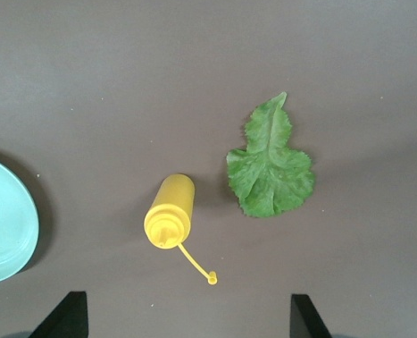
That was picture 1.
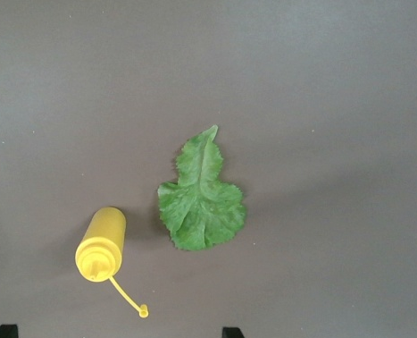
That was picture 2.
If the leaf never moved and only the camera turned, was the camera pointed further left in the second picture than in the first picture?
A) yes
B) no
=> B)
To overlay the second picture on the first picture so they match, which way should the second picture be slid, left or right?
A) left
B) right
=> B)
